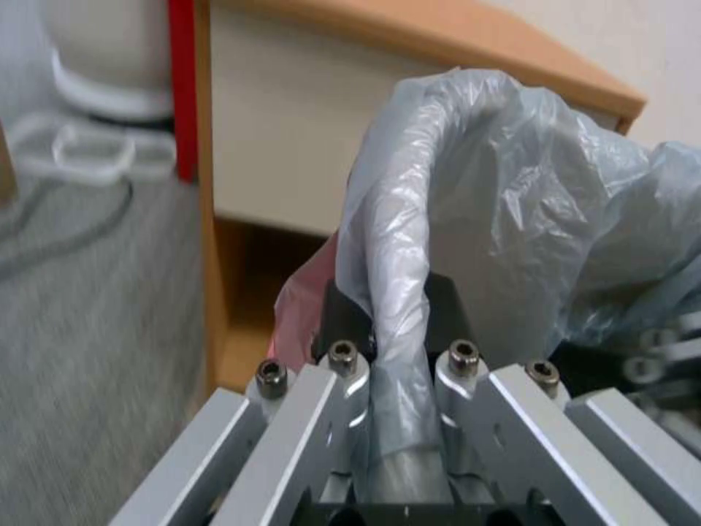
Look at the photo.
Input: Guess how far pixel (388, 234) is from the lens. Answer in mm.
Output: 98 millimeters
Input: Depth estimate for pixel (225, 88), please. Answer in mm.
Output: 293 millimeters
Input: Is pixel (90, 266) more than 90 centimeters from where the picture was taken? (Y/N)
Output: N
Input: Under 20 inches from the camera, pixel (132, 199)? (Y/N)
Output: N
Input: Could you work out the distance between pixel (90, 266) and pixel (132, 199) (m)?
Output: 0.176 meters
